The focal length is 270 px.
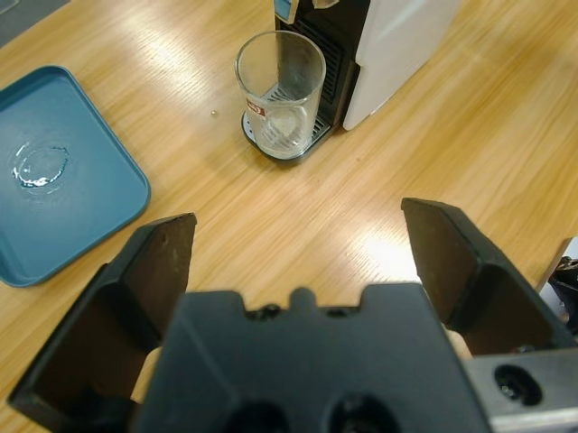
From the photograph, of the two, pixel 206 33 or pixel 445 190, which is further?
pixel 206 33

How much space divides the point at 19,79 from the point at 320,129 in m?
0.364

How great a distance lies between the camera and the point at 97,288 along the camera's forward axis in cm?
6.9

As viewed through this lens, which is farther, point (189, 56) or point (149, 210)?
point (189, 56)

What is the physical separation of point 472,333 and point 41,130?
1.441 feet

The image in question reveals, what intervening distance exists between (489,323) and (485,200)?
0.297m

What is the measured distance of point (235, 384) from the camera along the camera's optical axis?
43mm

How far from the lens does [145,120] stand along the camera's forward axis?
0.315 metres

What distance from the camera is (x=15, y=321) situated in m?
0.254

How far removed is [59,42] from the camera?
335 millimetres

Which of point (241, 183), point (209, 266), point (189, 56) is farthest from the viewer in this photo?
point (189, 56)

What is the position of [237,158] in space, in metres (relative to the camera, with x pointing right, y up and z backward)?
(-0.066, 0.087, -0.310)

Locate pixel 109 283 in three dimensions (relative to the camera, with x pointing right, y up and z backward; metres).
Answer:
(-0.049, -0.013, -0.070)

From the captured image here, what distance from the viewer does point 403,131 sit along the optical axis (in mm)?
330

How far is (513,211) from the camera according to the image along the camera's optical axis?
1.019 ft

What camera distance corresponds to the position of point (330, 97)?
26.8 cm

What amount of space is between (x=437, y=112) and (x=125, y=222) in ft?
1.274
